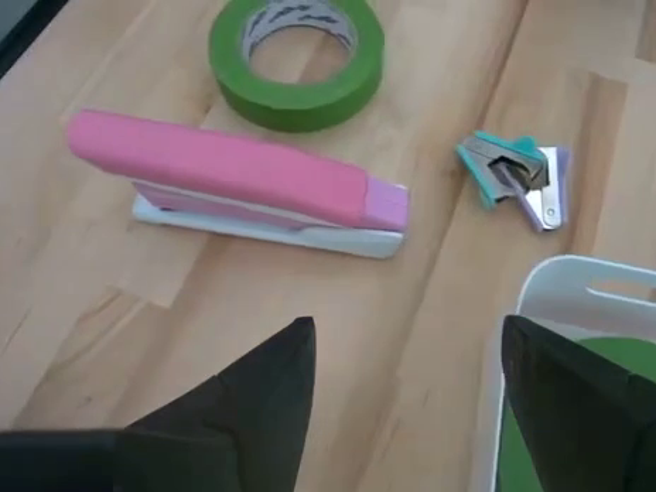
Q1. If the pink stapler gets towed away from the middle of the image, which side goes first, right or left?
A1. left

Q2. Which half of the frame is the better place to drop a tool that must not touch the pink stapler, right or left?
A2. right

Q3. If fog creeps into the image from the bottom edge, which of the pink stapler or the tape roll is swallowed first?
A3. the pink stapler

